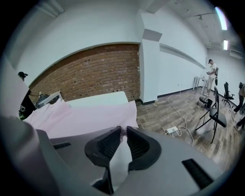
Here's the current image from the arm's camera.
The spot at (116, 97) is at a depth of 30.5 cm.
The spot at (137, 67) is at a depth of 119.4 cm.
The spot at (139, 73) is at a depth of 126.9 cm.
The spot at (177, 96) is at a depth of 161.0 cm.
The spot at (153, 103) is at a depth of 145.5 cm.
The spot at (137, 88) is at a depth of 143.8 cm.
